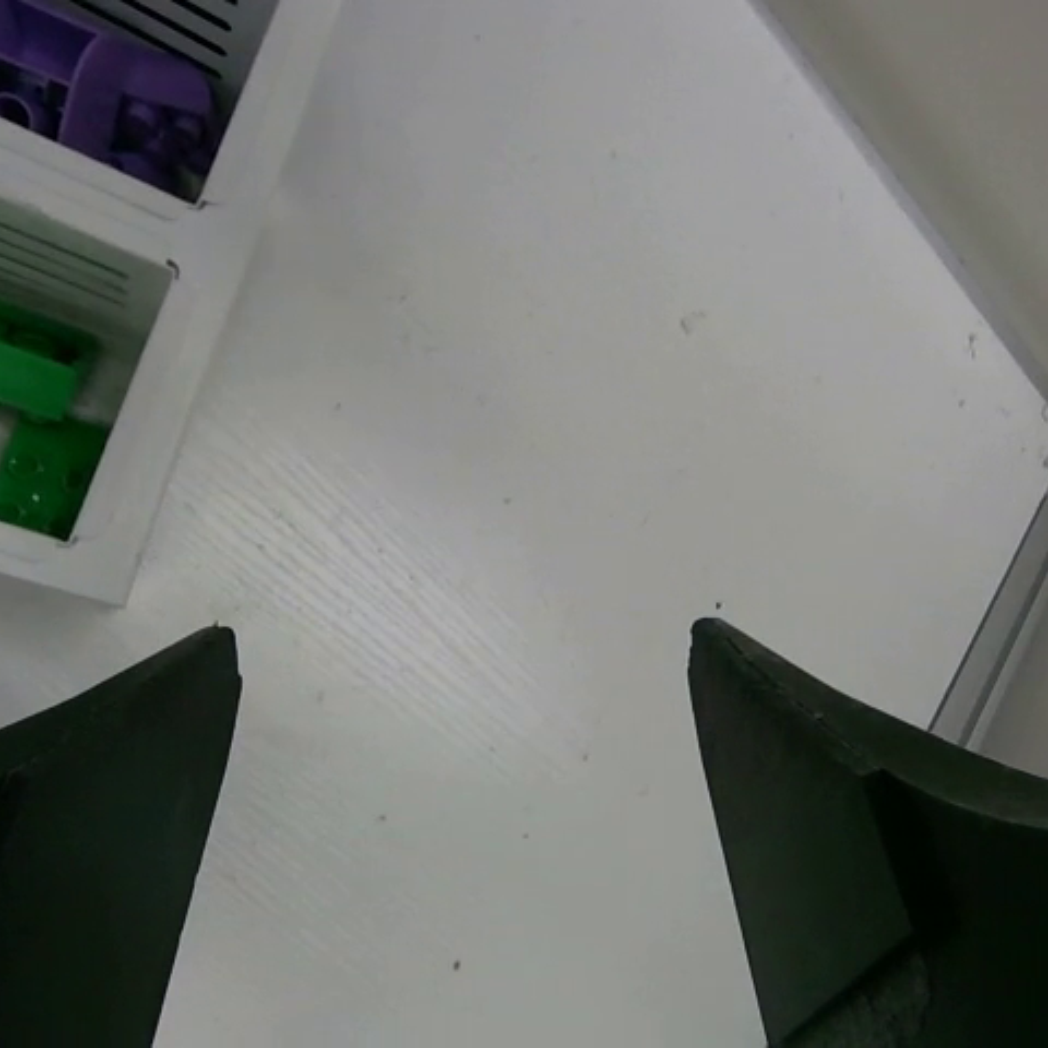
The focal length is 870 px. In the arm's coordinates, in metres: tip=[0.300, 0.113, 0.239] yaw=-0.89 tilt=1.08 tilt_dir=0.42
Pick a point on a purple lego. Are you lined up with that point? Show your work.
Purple lego: pixel (64, 77)
Spot straight below the gripper: (252, 652)
Offset right in the image: about -0.074 m
Offset up in the image: about 0.159 m
Image right, in the arm's axes = (cos(yaw), sin(yaw)) = (cos(-0.89), sin(-0.89)) = (0.629, -0.777)
Image up, in the arm's axes = (-sin(yaw), cos(yaw)) = (0.777, 0.629)
Move = offset right * image right + offset up * image up = -0.074 * (0.629, -0.777) + 0.159 * (0.777, 0.629) = (0.077, 0.158) m
New position = tip + move = (0.300, 0.113) + (0.077, 0.158) = (0.377, 0.271) m
Distance to move = sqrt(0.077^2 + 0.158^2) = 0.176 m
Lined up (within 0.02 m)? 0.176 >= 0.02, so no
